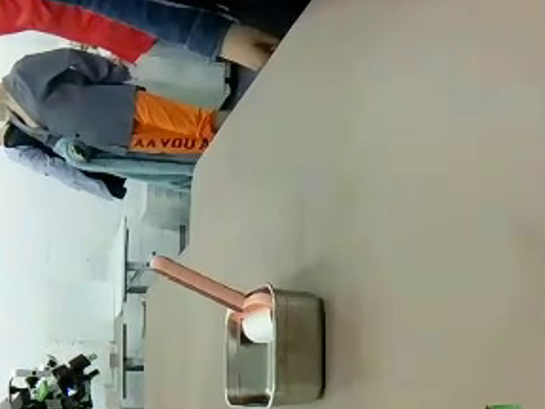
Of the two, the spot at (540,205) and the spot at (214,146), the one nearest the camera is the spot at (540,205).
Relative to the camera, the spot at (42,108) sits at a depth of 10.2 feet.
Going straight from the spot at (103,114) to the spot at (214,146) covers 7.3 feet.
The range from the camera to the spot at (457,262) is 1.5 feet.
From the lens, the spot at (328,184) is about 2.3 feet away.
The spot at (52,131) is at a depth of 10.5 feet.
